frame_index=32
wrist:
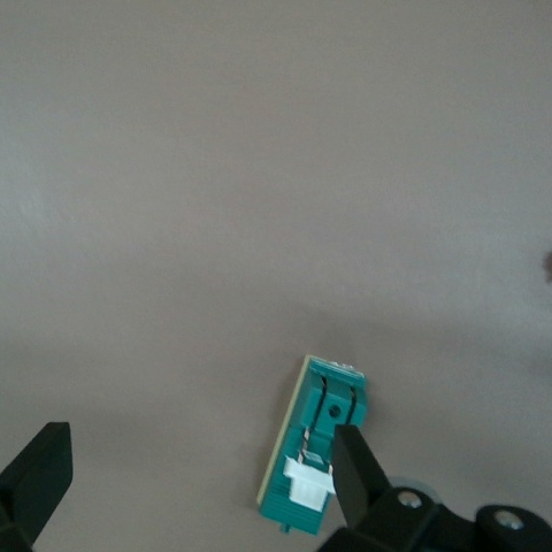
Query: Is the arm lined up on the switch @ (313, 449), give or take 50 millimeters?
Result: No
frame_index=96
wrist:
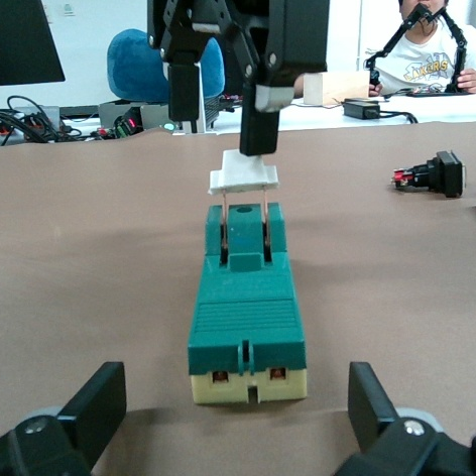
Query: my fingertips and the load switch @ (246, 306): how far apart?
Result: 36 millimeters
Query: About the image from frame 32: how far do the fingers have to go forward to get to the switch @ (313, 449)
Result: 135 millimeters
